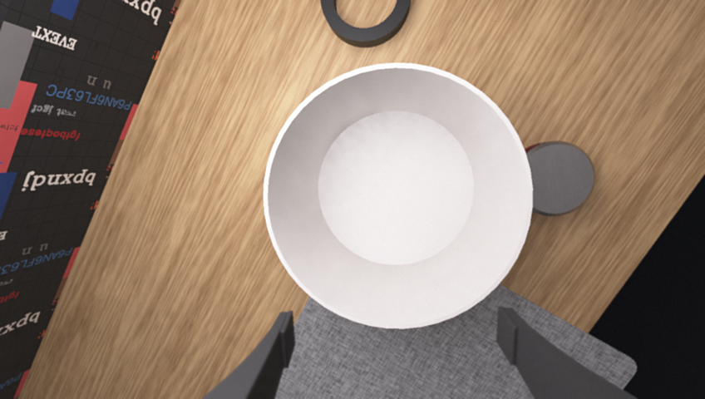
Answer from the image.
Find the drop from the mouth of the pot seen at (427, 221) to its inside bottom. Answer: 123 millimetres.
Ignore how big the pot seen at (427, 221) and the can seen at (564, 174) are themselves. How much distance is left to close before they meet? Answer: 32 millimetres.
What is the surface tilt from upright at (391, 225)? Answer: 90°.
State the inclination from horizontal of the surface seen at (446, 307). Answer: 81°.
